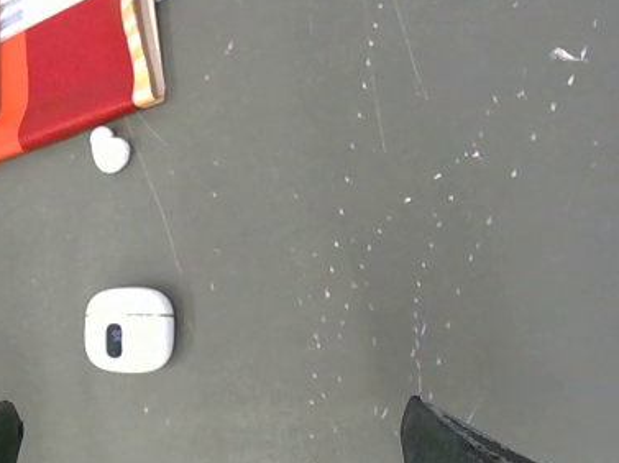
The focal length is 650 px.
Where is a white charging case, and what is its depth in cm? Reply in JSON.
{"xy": [130, 322], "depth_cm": 33.3}
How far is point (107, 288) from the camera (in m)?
0.373
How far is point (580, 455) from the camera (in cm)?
24.7
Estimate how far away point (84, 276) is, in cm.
38.2
